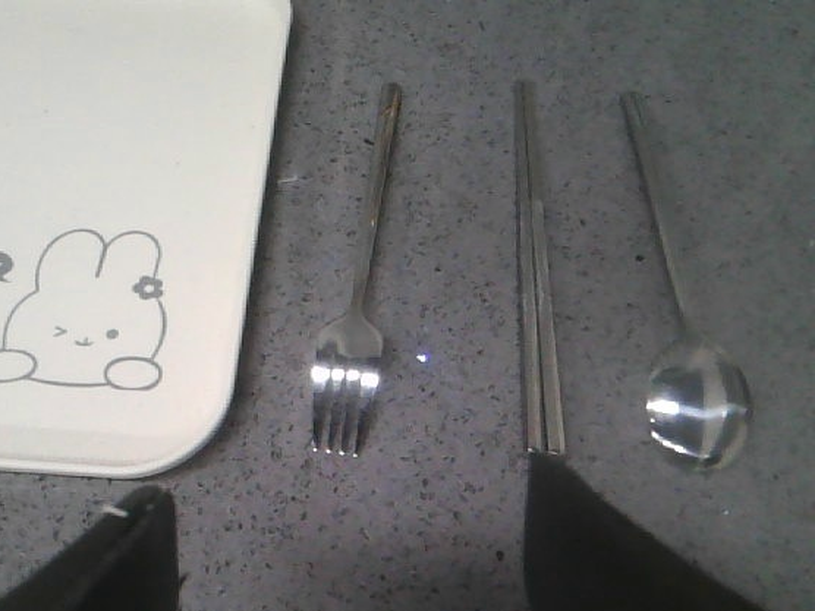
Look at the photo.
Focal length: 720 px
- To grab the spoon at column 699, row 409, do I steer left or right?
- Looks like right.
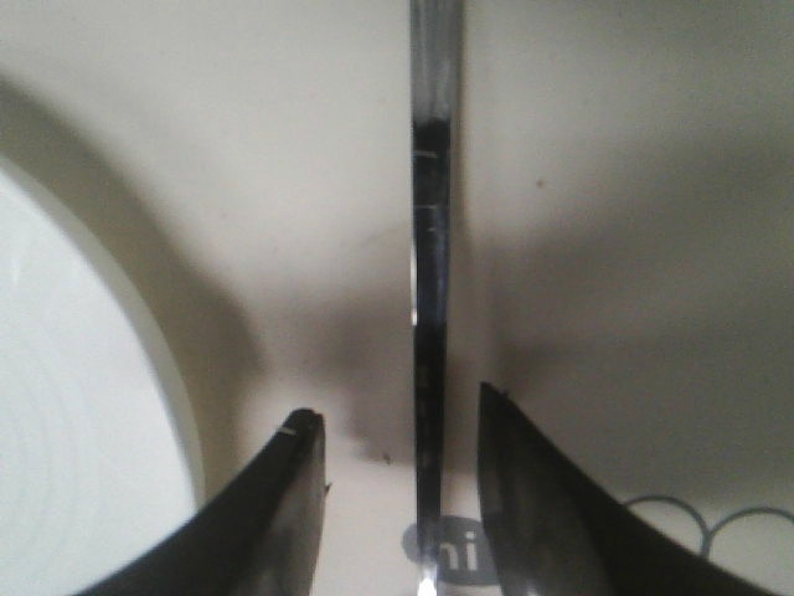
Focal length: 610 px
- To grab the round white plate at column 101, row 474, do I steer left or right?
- Looks like left.
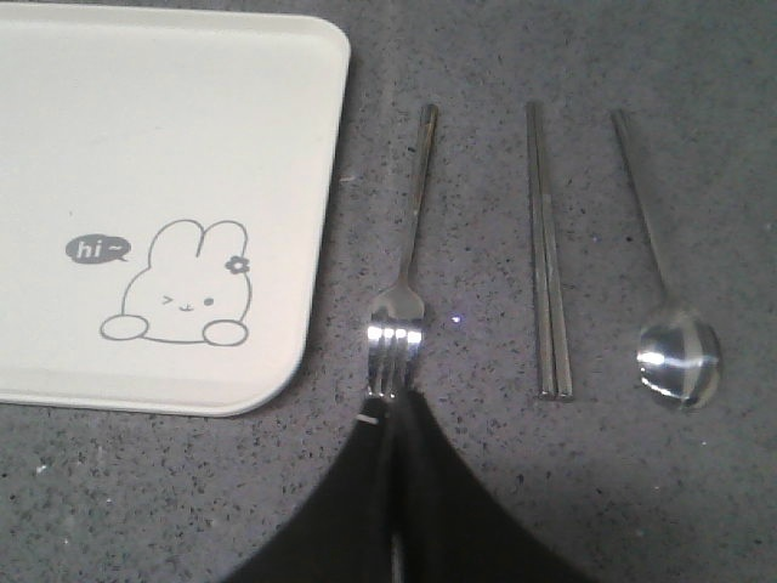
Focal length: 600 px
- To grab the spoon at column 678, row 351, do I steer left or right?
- Looks like right.
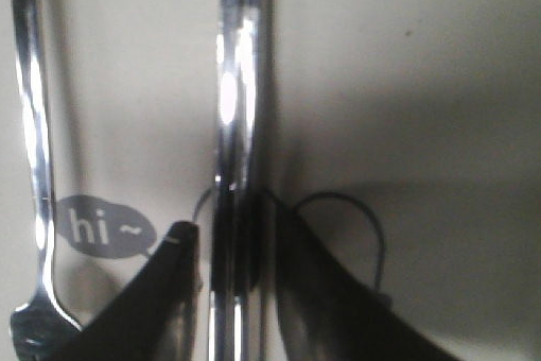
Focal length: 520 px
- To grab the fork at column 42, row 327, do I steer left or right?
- Looks like left.
